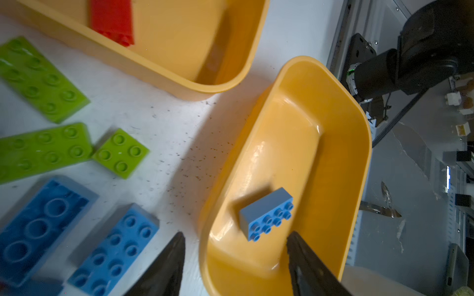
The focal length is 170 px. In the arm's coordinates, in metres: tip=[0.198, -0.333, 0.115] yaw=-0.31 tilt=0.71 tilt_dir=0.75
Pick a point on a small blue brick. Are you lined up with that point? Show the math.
Small blue brick: pixel (264, 214)
Going straight down, the gripper lands at: (216, 222)
Offset right in the picture ≈ 0.066 m
Offset up in the picture ≈ -0.009 m (measured parallel to the ground, though from here the point appears above the landing spot)
Picture right, in the arm's axes = (cos(yaw), sin(yaw)) = (cos(-0.31), sin(-0.31)) = (0.952, -0.305)
Picture up, in the arm's axes = (-sin(yaw), cos(yaw)) = (0.305, 0.952)
Move = offset right * picture right + offset up * picture up = 0.066 * (0.952, -0.305) + (-0.009) * (0.305, 0.952) = (0.060, -0.029) m
New position = tip + move = (0.198, -0.333) + (0.060, -0.029) = (0.258, -0.362) m
Length of the move = sqrt(0.060^2 + (-0.029)^2) = 0.067 m
Lined up (within 0.02 m)? 0.067 >= 0.02, so no
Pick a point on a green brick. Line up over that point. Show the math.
Green brick: pixel (65, 97)
Going straight down, the gripper lands at: (216, 222)
Offset right in the picture ≈ -0.117 m
Offset up in the picture ≈ 0.095 m
Picture right, in the arm's axes = (cos(yaw), sin(yaw)) = (cos(-0.31), sin(-0.31)) = (0.952, -0.305)
Picture up, in the arm's axes = (-sin(yaw), cos(yaw)) = (0.305, 0.952)
Move = offset right * picture right + offset up * picture up = -0.117 * (0.952, -0.305) + 0.095 * (0.305, 0.952) = (-0.082, 0.126) m
New position = tip + move = (0.198, -0.333) + (-0.082, 0.126) = (0.116, -0.207) m
Length of the move = sqrt((-0.082)^2 + 0.126^2) = 0.150 m
Lined up already (within 0.02 m)? 0.150 >= 0.02, so no
